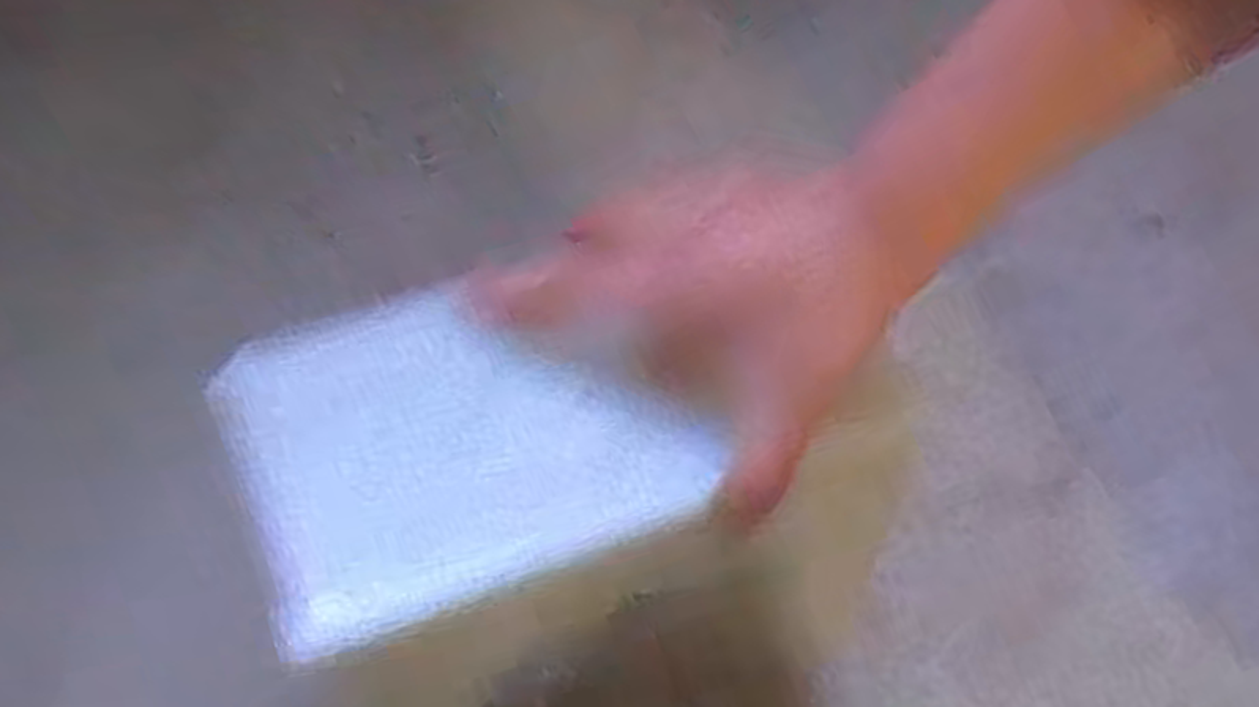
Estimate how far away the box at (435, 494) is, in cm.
44.9
